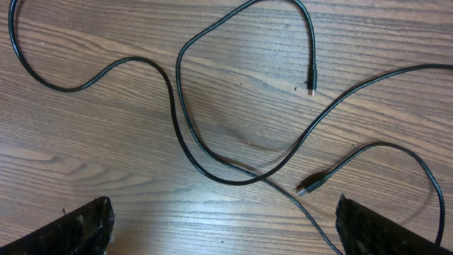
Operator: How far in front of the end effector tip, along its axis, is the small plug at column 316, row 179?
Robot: 0.162 m
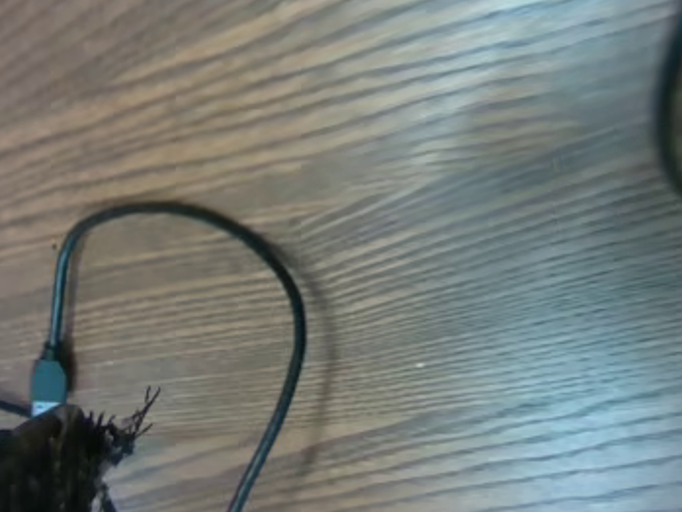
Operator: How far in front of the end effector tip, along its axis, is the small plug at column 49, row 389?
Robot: 0.172 m
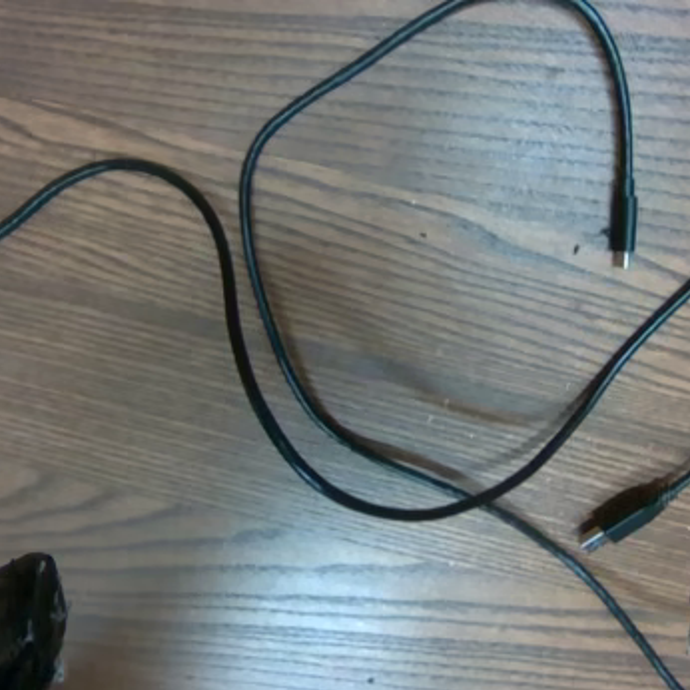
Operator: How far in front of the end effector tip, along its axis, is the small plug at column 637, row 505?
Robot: 0.165 m
